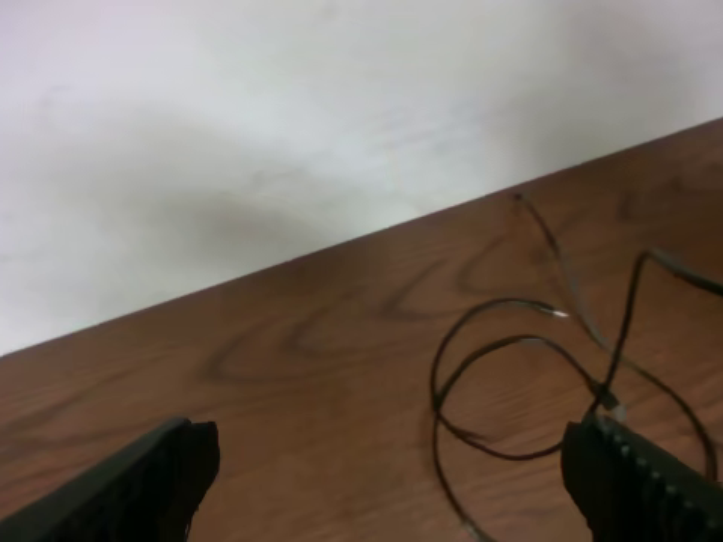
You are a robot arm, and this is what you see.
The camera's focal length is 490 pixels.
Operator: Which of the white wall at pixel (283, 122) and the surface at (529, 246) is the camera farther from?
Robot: The surface at (529, 246)
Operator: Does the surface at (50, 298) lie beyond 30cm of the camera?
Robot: Yes
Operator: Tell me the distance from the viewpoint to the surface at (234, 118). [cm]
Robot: Approximately 39.9cm
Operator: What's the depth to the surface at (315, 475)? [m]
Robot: Approximately 0.470m
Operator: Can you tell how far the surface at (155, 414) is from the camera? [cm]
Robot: Approximately 50.7cm
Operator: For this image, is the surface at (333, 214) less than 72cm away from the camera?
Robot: Yes
